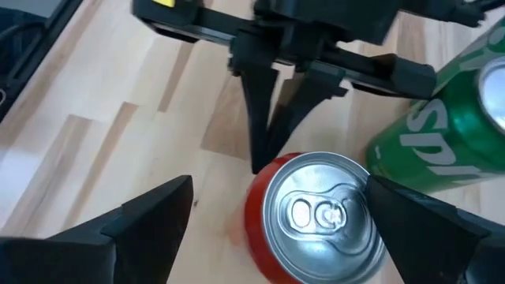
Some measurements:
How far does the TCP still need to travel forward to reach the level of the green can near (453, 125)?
Roughly 3.8 cm ahead of the tips.

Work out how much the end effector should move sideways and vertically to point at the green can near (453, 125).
Move the gripper 9.8 cm to the right and 1.6 cm up.

